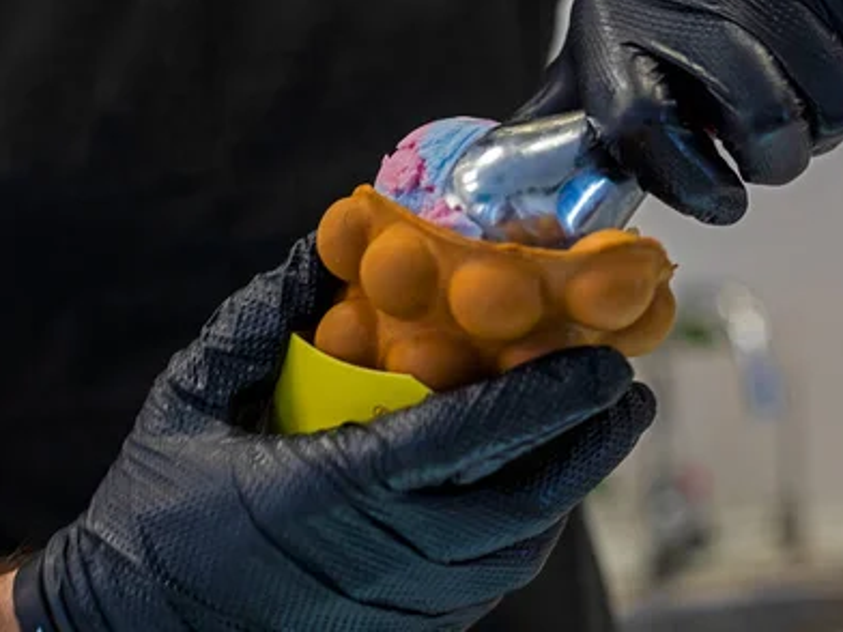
Question: The bubble waffle located at (480, 295) — depth? (in inches) Leave out the unit.
Answer: 26.8

Question: How much distance separates the camera from the black nitrile glove located at (734, 31)? (in inches) Leave out the unit.
Answer: 29.0

Question: Give me the depth of the metal ice cream scoop located at (581, 168). (in inches) Leave out the unit.
Answer: 28.3

